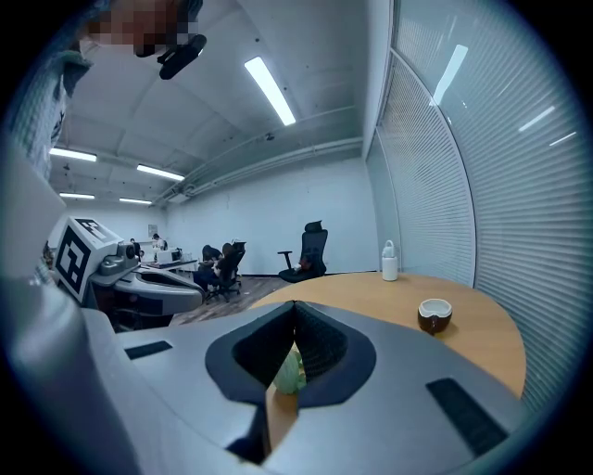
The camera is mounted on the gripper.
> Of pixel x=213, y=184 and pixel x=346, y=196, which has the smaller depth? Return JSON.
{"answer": "pixel x=346, y=196"}
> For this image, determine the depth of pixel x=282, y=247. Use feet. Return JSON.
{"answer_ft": 10.9}
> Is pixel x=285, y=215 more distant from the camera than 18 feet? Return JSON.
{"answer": false}
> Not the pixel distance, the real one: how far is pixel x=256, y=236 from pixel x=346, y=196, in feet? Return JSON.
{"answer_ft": 7.9}
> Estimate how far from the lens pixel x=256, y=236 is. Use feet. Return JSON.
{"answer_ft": 11.6}
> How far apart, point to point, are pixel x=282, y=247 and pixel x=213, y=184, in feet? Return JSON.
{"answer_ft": 8.5}
